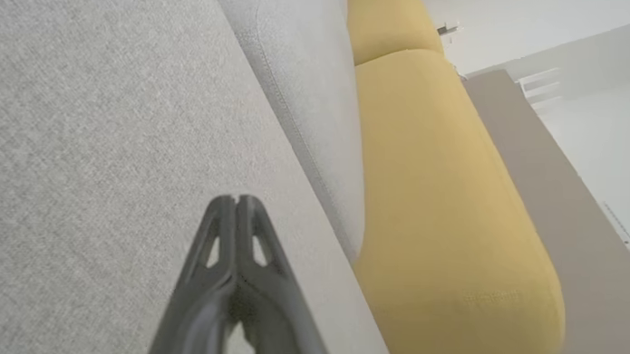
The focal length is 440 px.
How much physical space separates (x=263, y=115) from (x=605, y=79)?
2146 millimetres

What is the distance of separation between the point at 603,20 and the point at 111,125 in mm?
2341

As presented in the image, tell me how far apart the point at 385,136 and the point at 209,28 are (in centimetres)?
103.7

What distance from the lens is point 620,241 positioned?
48.11 inches

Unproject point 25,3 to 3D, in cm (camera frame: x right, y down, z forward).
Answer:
(-11.7, -7.2, 16.1)

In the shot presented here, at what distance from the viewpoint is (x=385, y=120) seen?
4.624 feet

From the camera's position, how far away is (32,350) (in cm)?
13.5

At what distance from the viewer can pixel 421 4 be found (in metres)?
2.119

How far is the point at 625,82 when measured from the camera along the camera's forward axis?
2104 millimetres

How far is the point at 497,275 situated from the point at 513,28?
1726 mm

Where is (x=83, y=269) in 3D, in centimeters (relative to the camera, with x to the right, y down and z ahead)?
(-9.0, 3.7, 16.1)

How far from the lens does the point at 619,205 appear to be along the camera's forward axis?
5.349 ft

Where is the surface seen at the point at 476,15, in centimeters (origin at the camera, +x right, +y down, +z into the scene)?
(83.8, -85.5, 249.5)

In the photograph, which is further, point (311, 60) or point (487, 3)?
point (487, 3)

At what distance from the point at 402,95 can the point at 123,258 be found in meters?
1.404

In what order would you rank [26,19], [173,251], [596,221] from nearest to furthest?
[26,19] < [173,251] < [596,221]

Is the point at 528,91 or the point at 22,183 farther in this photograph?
the point at 528,91

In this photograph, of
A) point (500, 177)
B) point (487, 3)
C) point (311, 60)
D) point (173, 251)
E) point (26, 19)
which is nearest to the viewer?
point (26, 19)

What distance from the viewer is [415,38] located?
181.3cm

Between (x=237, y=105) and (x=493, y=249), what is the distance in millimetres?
735

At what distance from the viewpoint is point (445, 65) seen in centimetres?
164.0

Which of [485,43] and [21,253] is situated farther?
[485,43]

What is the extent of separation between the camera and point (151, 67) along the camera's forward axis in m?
0.238
